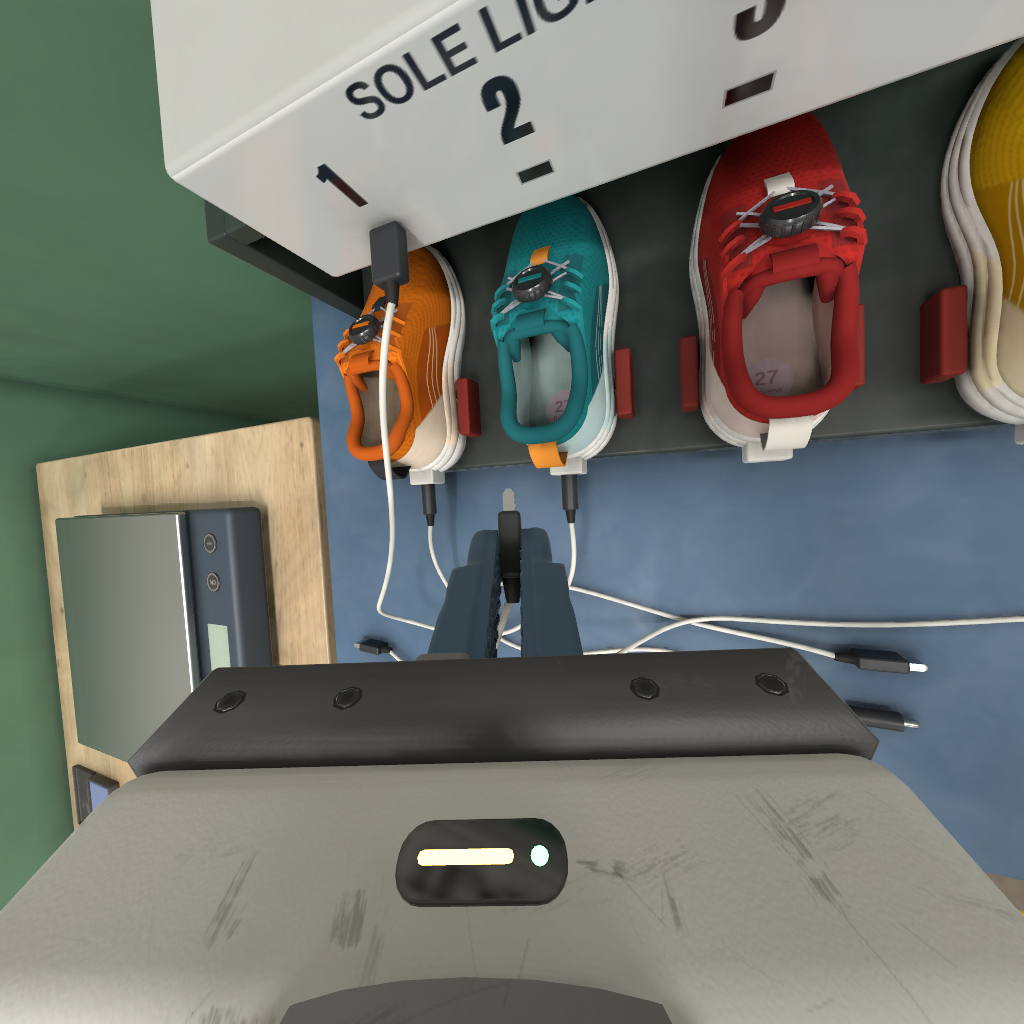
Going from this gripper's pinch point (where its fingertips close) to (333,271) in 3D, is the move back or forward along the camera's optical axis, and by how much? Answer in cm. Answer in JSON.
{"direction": "forward", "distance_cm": 6.0}

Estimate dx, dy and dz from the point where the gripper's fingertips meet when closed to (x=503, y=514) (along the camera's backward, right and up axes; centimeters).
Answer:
(1.0, -0.3, 1.5)

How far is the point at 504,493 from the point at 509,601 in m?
0.04

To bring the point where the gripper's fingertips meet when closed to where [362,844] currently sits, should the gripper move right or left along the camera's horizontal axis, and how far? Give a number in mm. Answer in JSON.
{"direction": "left", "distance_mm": 17}

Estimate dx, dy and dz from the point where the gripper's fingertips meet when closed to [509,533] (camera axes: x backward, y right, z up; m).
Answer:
(0.011, -0.001, 0.008)

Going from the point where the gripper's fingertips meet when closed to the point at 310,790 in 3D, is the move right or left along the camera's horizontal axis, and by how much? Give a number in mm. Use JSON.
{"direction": "left", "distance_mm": 27}

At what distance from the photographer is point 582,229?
0.25 metres

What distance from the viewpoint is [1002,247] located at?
19.1 cm

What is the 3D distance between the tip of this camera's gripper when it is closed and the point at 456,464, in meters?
0.20

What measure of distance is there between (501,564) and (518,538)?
12mm

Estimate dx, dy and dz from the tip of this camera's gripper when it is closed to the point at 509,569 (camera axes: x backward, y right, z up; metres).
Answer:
(0.013, -0.001, -0.006)

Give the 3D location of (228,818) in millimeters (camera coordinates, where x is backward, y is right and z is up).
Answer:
(-50, -36, -39)

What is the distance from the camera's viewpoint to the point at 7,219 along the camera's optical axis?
1.075ft

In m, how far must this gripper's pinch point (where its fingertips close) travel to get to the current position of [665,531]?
0.19

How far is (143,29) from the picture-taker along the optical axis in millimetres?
204

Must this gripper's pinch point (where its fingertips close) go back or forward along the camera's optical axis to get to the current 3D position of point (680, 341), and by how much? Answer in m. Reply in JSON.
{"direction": "forward", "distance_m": 0.091}

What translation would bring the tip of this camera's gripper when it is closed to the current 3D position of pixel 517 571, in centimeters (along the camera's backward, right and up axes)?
(1.3, 0.2, -0.7)

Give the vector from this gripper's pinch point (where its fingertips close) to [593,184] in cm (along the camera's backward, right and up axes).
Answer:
(-0.6, 3.5, 15.6)

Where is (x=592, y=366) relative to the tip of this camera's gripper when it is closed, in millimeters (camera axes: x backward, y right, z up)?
(-80, 50, 105)
